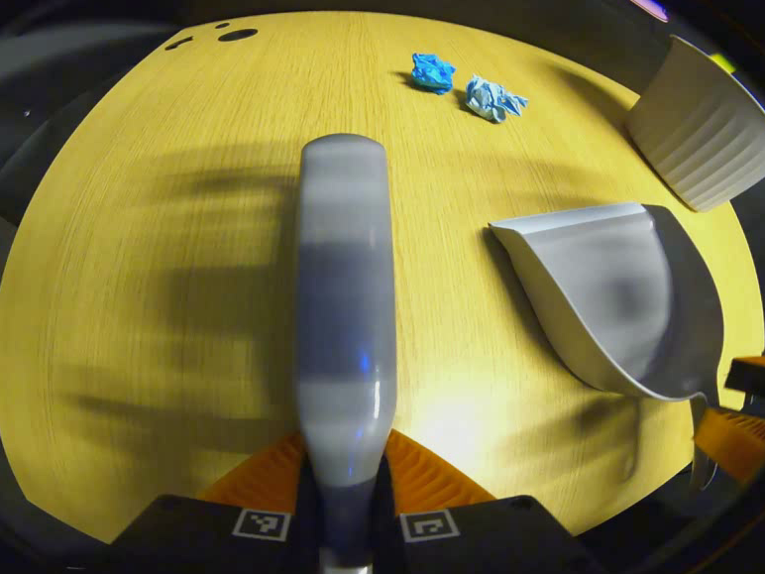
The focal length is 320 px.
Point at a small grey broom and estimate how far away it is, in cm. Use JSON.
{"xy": [345, 275], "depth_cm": 10.9}
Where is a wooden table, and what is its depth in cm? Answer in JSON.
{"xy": [129, 304], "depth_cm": 15.4}
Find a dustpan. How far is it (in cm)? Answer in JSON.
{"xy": [605, 295], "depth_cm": 16.8}
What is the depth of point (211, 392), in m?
0.144
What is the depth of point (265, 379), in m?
0.148
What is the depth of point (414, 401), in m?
0.149
